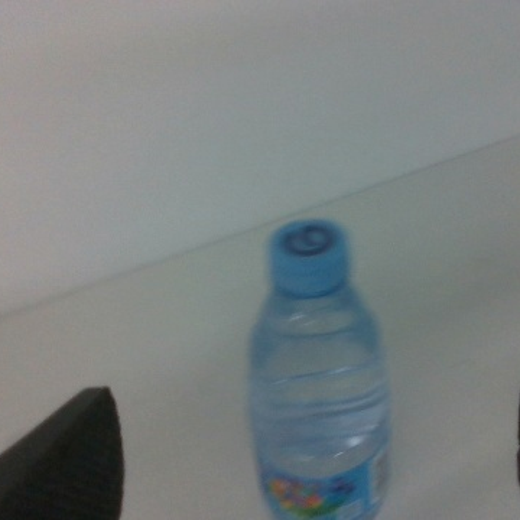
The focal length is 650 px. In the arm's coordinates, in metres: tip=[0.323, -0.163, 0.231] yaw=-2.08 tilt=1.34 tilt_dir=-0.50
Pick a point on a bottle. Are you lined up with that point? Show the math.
Bottle: pixel (318, 397)
Where the gripper would land if lowered vertically: below the picture
Offset right in the picture ~ -0.002 m
Offset up in the picture ~ 0.114 m
Picture right, in the arm's axes = (cos(yaw), sin(yaw)) = (cos(-2.08), sin(-2.08)) = (-0.487, -0.873)
Picture up, in the arm's axes = (-sin(yaw), cos(yaw)) = (0.873, -0.487)
Move = offset right * picture right + offset up * picture up = -0.002 * (-0.487, -0.873) + 0.114 * (0.873, -0.487) = (0.100, -0.054) m
Goal = tip + move = (0.323, -0.163) + (0.100, -0.054) = (0.423, -0.217) m
Distance to move = sqrt(0.100**2 + (-0.054)**2) = 0.114 m
Lined up (within 0.02 m)? 0.114 >= 0.02, so no
